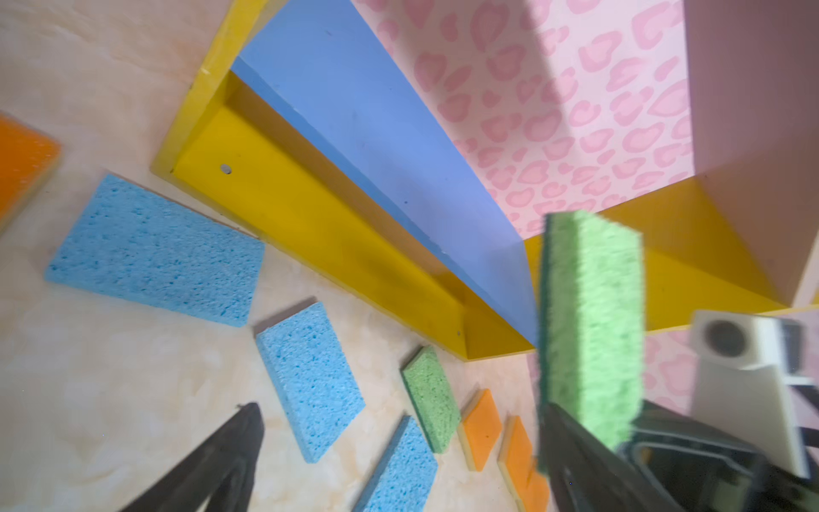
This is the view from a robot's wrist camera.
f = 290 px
From the viewpoint of this photo, the light blue sponge seen at (399,486) is 31.5 cm away.
In the real world, the longest dimension of the green sponge seen at (425,381) is about 12.1 cm.
A string stretched from the blue board seen at (317,65) to the green sponge seen at (425,381) would measure 36.0 cm.
